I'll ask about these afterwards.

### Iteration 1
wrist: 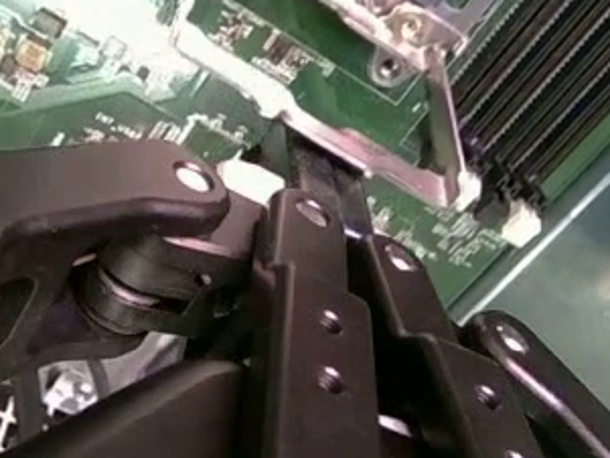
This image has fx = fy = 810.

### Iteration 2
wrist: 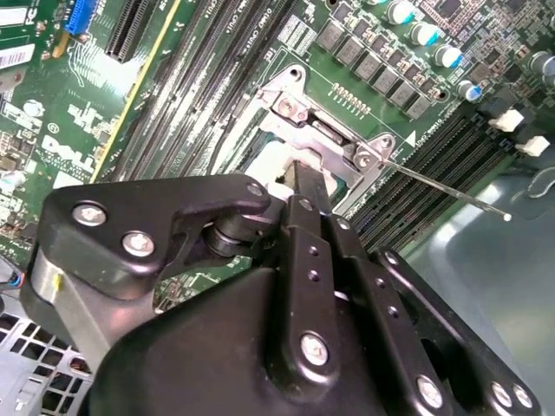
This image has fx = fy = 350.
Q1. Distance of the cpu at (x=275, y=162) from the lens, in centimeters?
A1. 17.0 centimeters

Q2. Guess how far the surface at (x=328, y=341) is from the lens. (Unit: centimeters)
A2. 6.8 centimeters

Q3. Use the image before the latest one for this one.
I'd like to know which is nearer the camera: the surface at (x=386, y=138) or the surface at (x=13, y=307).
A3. the surface at (x=13, y=307)

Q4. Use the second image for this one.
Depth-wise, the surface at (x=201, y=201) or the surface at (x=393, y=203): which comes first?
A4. the surface at (x=201, y=201)

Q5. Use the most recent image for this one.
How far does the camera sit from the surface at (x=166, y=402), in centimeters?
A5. 5.1 centimeters

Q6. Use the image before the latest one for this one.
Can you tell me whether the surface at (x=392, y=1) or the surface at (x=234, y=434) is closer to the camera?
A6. the surface at (x=234, y=434)

